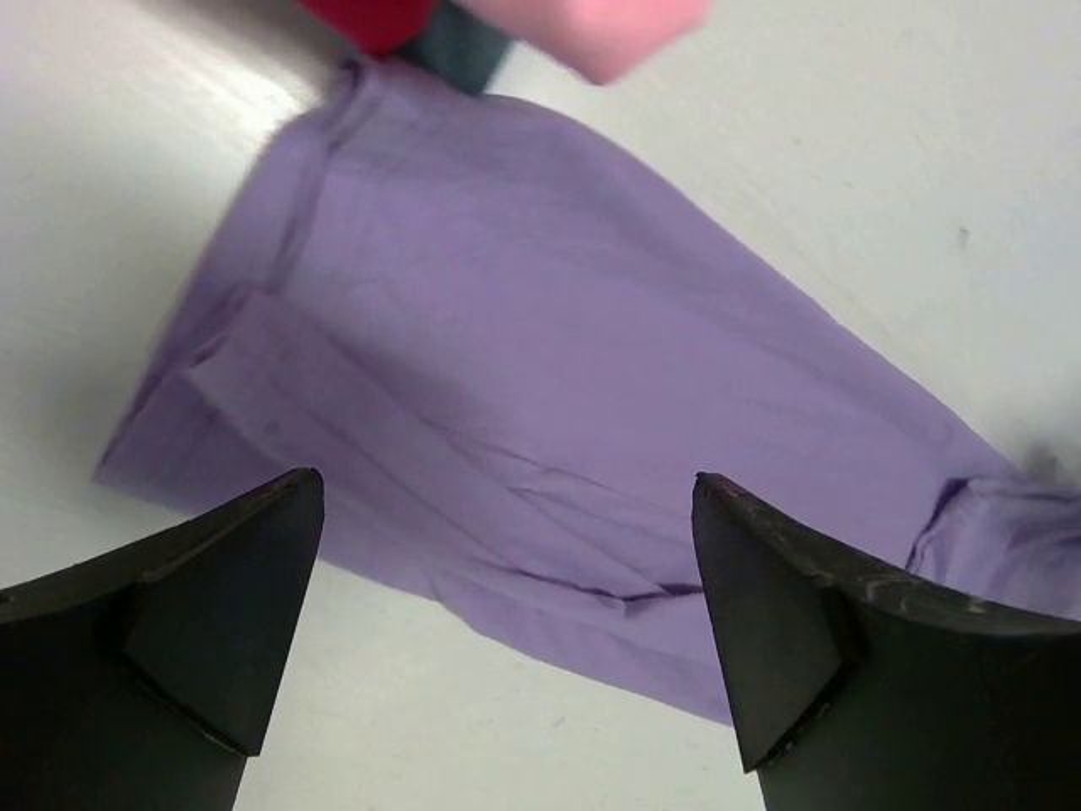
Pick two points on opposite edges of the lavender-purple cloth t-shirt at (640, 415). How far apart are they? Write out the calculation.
Physical span ≈ 21.7 cm
Edge pixels: (542, 659), (717, 227)
Apparent span = √((717 − 542)² + (659 − 227)²) = 466 px
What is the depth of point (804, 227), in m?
0.30
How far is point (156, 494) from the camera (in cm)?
23.2
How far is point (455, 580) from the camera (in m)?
0.29
